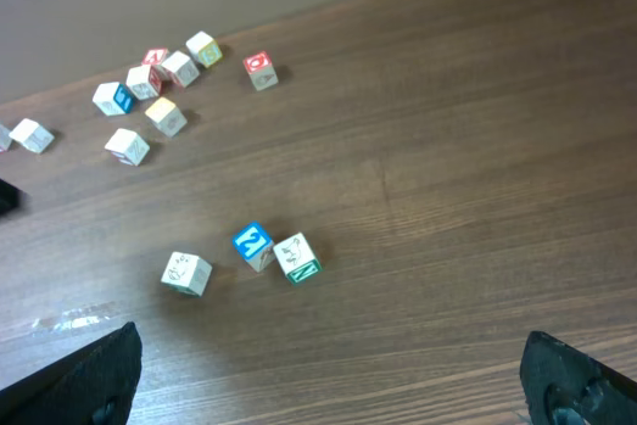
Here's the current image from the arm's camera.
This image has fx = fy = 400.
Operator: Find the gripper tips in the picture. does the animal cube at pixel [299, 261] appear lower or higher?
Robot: In the picture, the animal cube at pixel [299, 261] appears higher than the gripper tips.
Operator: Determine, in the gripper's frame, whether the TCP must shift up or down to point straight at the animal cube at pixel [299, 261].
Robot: Go down.
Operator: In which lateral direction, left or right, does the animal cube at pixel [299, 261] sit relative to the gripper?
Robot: Left, judging by the image.
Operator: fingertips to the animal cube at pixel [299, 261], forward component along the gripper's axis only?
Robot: 219 millimetres ahead.
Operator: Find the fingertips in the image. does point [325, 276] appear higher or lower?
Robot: Point [325, 276] is higher in the image.
